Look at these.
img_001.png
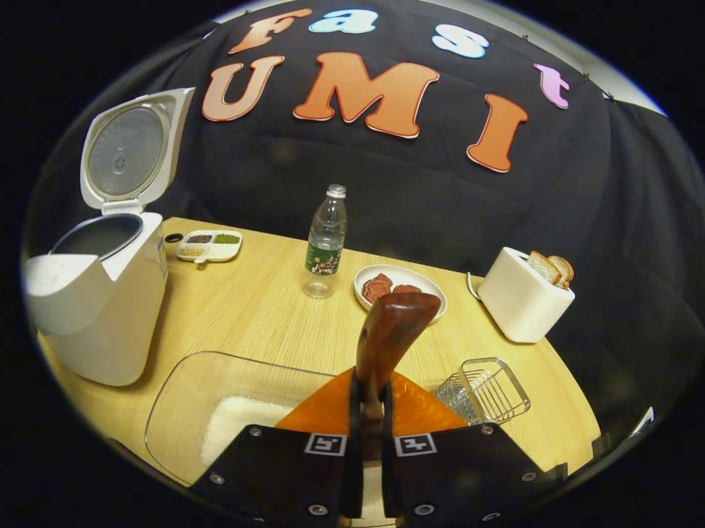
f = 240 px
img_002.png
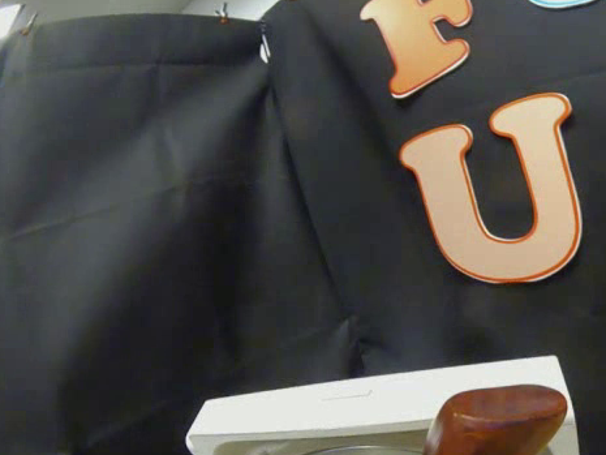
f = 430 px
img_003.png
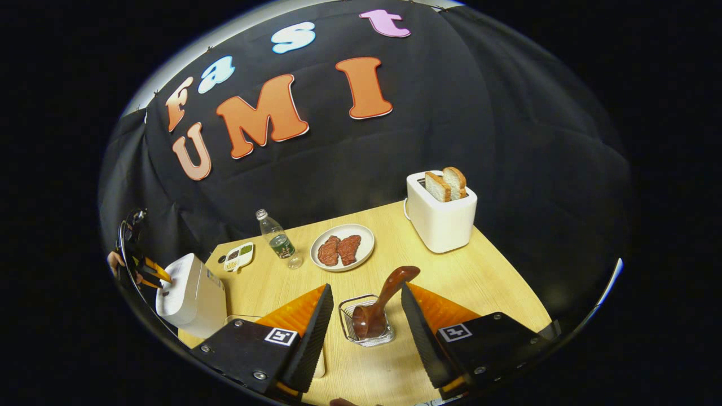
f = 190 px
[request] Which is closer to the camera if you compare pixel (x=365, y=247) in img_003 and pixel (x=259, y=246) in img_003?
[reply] Pixel (x=365, y=247) in img_003.
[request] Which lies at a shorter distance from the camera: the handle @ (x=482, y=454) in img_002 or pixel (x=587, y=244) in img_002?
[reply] The handle @ (x=482, y=454) in img_002.
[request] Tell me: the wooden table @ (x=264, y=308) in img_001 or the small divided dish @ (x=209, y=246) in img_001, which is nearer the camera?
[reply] The wooden table.
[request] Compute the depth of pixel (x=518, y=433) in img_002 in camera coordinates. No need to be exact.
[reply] Roughly 7 cm.
